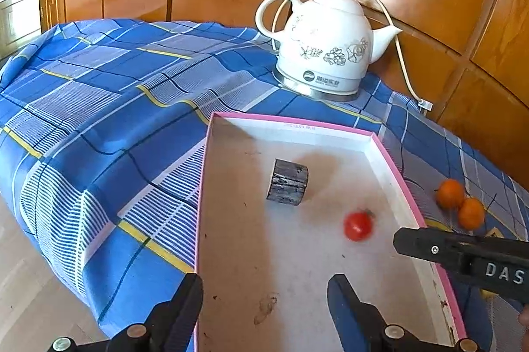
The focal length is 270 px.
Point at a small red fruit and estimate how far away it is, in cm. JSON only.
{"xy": [359, 221], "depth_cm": 21.0}
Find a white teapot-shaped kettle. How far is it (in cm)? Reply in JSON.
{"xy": [327, 39], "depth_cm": 32.0}
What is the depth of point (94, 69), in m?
0.369
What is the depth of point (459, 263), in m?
0.098
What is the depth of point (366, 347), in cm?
6.9
